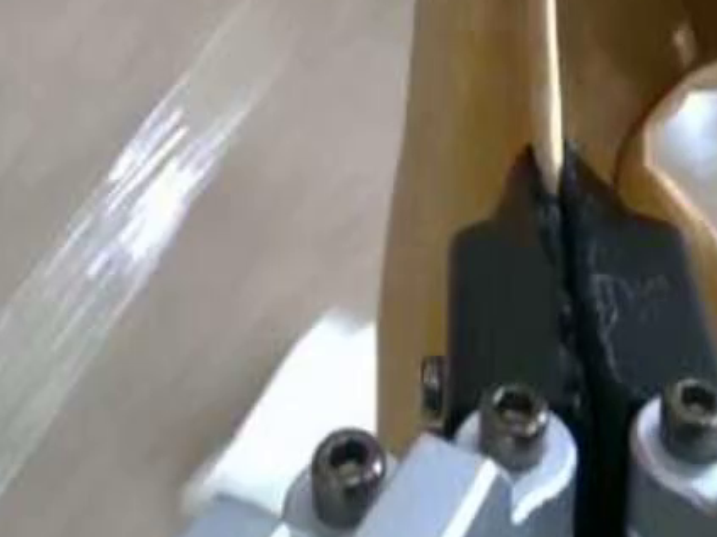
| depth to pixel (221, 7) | 47.6 centimetres. |
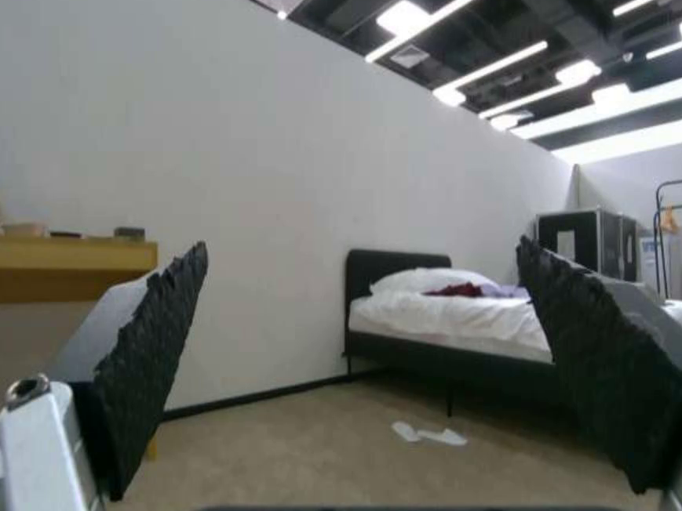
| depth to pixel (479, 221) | 434.6 centimetres. |
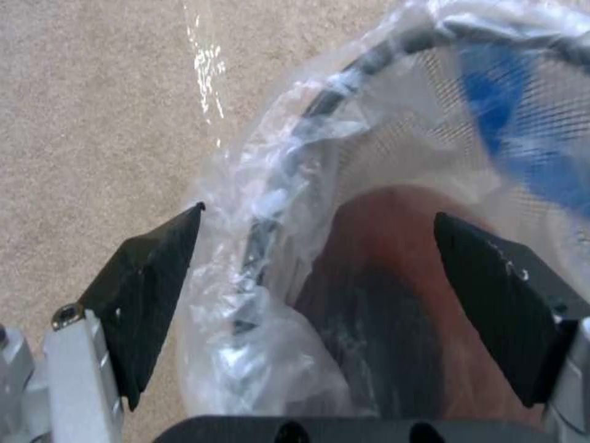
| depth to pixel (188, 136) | 39.7 centimetres. |
